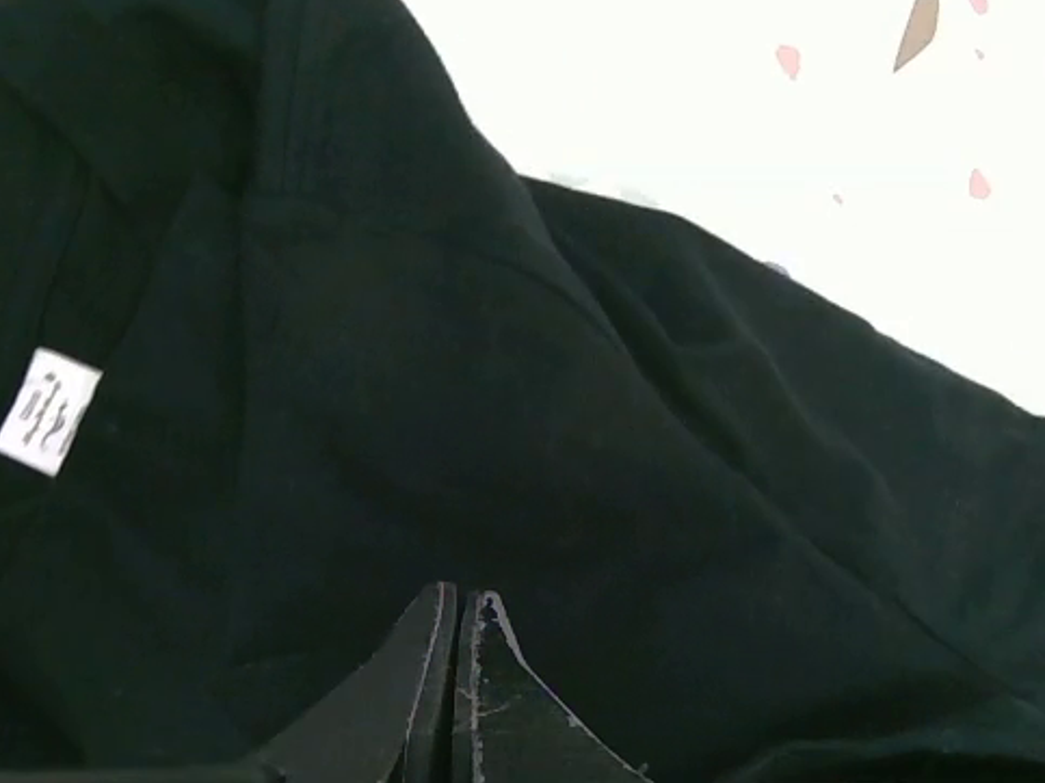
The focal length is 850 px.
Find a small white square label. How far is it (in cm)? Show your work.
Pixel: (40, 427)
Endpoints: (24, 464), (70, 360)
Size in the image = √((70 − 24)² + (464 − 360)²) = 114 px
True size ≈ 3.0 cm
Depth = focal length × true size ÷ size in the image = 850 × 3.0 ÷ 114 = 22.4 cm
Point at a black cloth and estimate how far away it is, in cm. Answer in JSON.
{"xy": [784, 550], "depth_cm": 25.0}
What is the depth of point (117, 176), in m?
0.214
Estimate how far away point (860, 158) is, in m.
0.261
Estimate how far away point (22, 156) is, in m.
0.208
